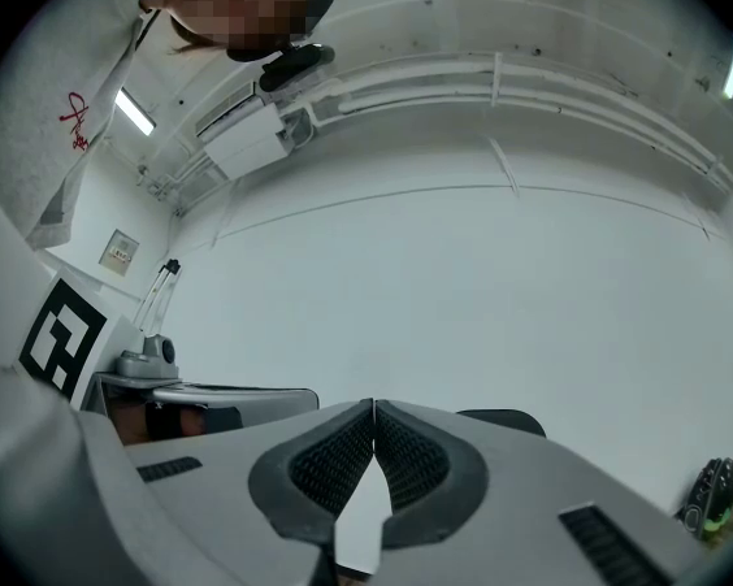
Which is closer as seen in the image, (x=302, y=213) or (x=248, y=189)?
(x=302, y=213)

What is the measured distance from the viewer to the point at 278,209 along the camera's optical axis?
4.361 ft

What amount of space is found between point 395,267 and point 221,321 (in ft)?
3.621

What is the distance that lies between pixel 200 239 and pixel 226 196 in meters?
0.577

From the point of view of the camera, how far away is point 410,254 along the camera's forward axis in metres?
0.871

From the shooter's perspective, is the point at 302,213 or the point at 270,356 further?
the point at 302,213

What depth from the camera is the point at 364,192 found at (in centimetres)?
112.2

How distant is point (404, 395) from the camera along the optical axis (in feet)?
2.128

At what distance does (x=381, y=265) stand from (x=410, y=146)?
1.031m

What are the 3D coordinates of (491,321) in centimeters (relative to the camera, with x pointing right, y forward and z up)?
(47.1, 65.6, -10.6)

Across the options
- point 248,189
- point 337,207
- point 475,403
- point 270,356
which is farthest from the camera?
point 248,189

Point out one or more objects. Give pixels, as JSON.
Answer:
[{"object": "chair", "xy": [507, 420]}]

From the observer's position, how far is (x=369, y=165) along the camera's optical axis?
4.047 feet

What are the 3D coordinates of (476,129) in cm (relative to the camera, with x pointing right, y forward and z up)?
(84.7, 115.2, 128.9)

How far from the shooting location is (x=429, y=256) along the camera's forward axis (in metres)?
0.840

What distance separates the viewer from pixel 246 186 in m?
1.735

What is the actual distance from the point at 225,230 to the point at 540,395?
7.532 ft

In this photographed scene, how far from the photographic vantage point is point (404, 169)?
1.121 meters
